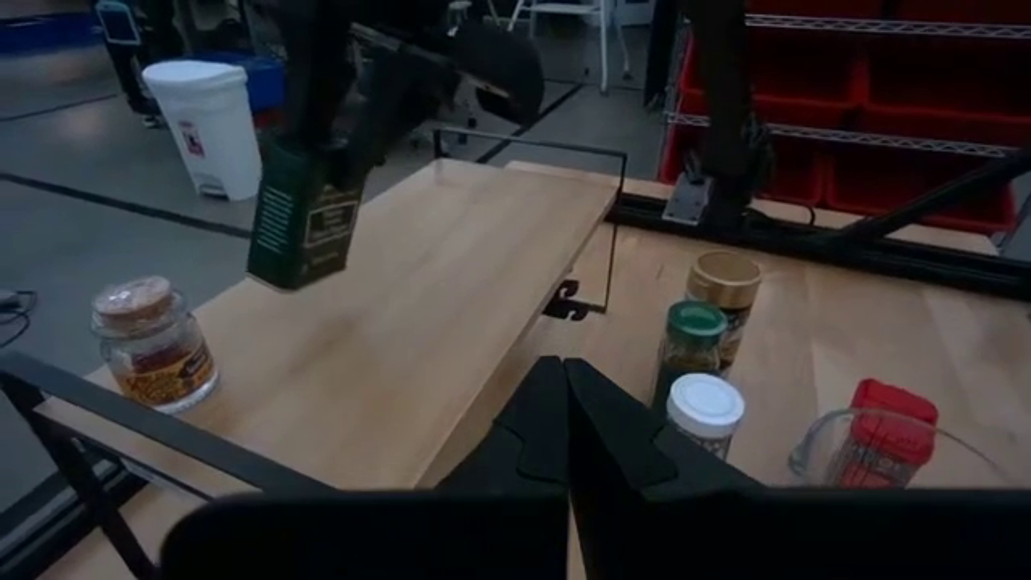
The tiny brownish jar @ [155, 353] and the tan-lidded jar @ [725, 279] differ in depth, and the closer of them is the tiny brownish jar.
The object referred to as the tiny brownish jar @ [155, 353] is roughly 6.6 centimetres long.
